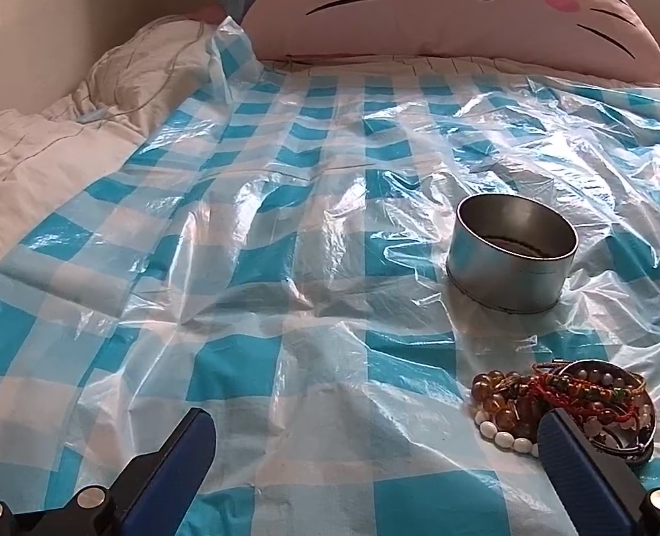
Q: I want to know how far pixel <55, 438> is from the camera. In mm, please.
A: 163 mm.
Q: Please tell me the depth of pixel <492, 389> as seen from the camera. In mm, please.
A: 207 mm.
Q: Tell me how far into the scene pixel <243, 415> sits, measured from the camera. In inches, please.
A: 8.3 in.
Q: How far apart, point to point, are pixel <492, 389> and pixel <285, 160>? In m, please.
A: 0.371 m.
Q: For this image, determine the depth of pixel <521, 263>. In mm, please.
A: 251 mm.
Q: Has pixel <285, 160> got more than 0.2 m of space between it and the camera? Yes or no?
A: Yes.
